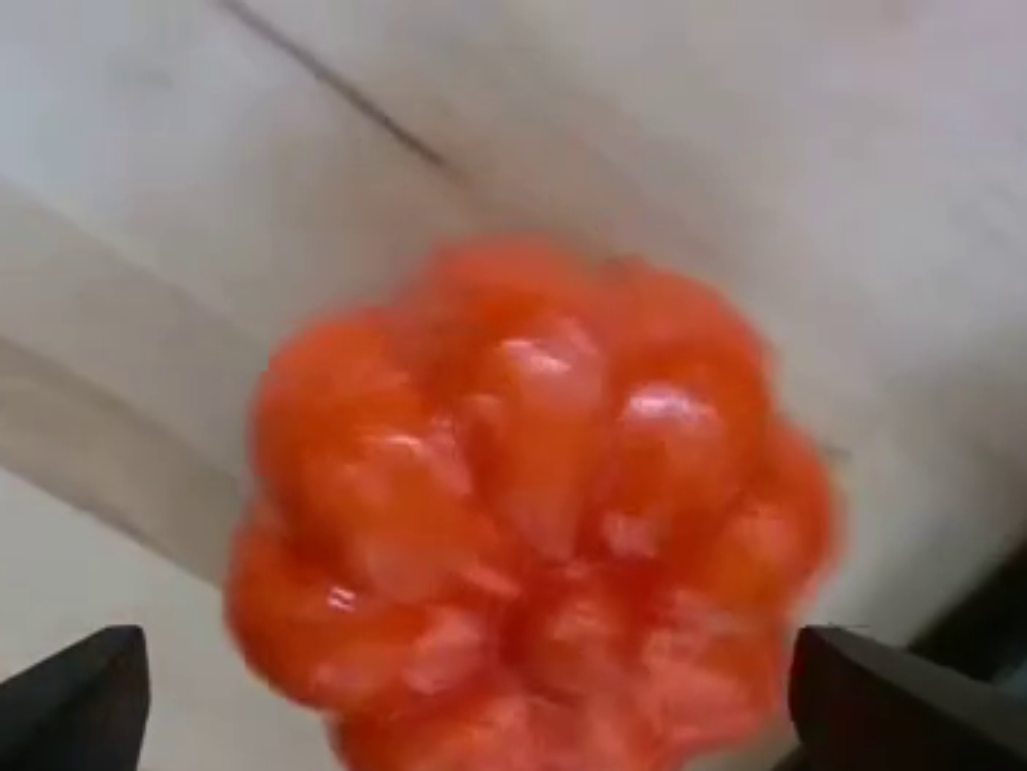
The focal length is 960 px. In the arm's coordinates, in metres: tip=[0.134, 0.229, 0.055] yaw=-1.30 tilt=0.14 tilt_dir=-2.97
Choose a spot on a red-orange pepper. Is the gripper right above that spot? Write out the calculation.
Red-orange pepper: pixel (535, 550)
Spot straight below the gripper: (494, 647)
Error right in the image: about 0.004 m
Error up in the image: about 0.011 m
Image right, in the arm's axes = (cos(yaw), sin(yaw)) = (cos(-1.30), sin(-1.30)) = (0.267, -0.964)
Image up, in the arm's axes = (-sin(yaw), cos(yaw)) = (0.964, 0.267)
Move = error right * image right + error up * image up = 0.004 * (0.267, -0.964) + 0.011 * (0.964, 0.267) = (0.012, -0.001) m
New position = tip + move = (0.134, 0.229) + (0.012, -0.001) = (0.146, 0.228) m
Distance to move = sqrt(0.012^2 + (-0.001)^2) = 0.012 m
Lined up (within 0.02 m)? 0.012 < 0.02, so yes
